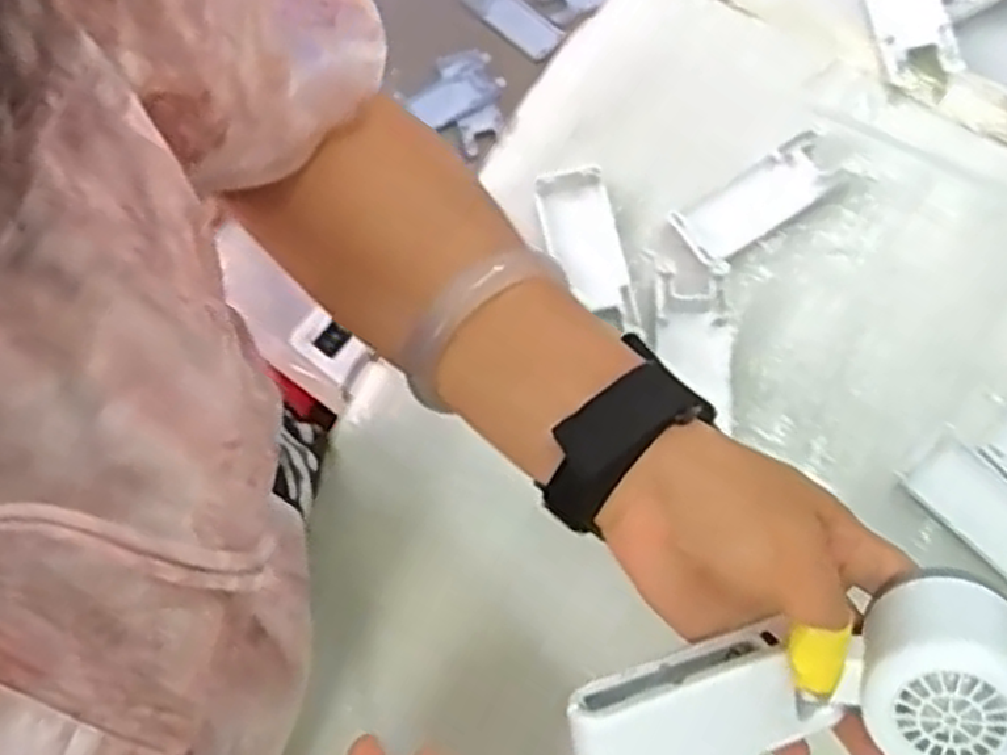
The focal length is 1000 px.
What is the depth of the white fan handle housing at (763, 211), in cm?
55.5
